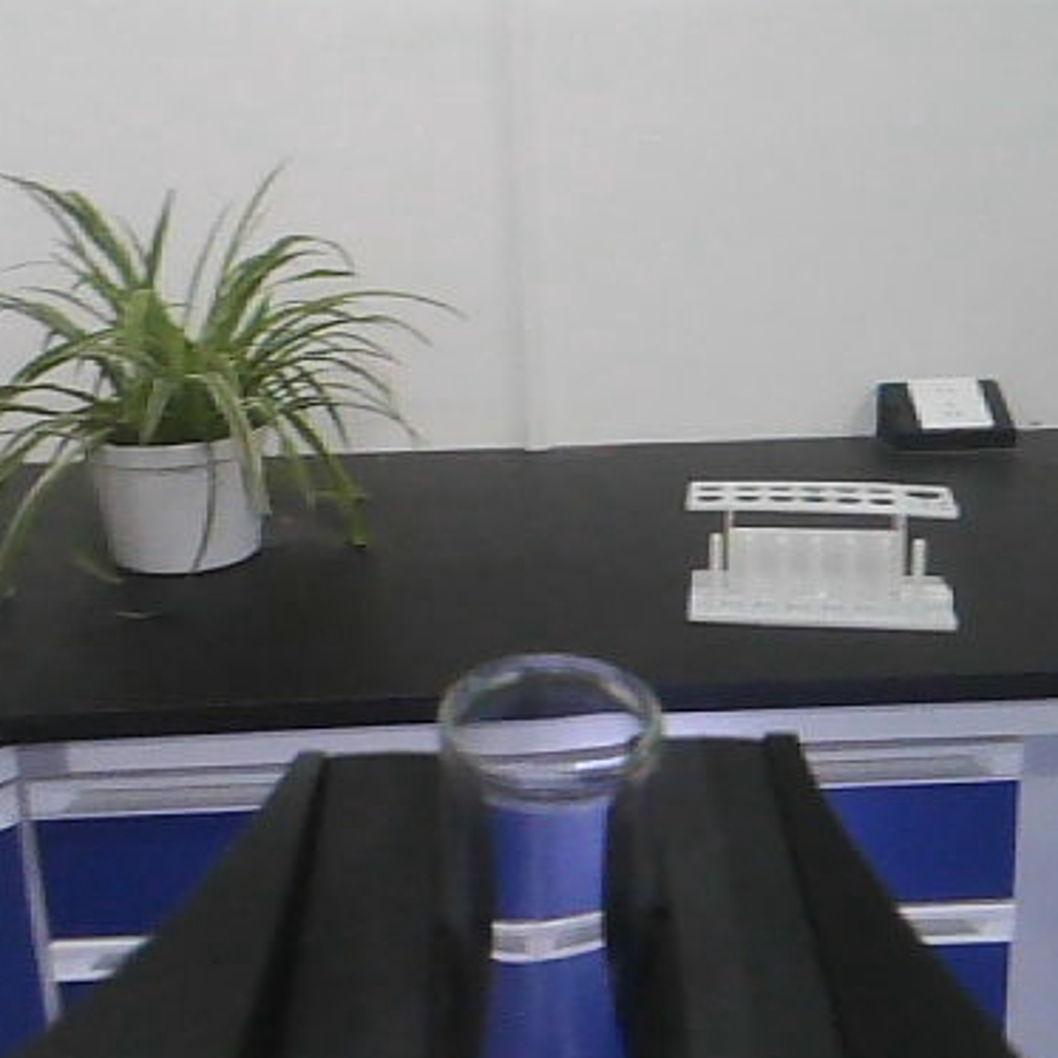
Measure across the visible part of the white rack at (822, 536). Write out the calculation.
Actual size ≈ 12.0 cm
Edges: (822, 483), (822, 625)
Size in pixels = 625 − 483 = 142 px
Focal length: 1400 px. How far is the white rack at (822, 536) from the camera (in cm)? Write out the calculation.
Distance from the camera = focal length × actual size / size in pixels = 1400 × 12.0 / 142 = 118.3 cm
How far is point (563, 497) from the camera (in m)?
1.51
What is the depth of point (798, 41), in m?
1.62
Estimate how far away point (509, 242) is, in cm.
166.4
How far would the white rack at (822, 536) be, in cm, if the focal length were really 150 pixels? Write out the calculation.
Distance from the camera = focal length × actual size / size in pixels = 150 × 12.0 / 142 = 12.7 cm
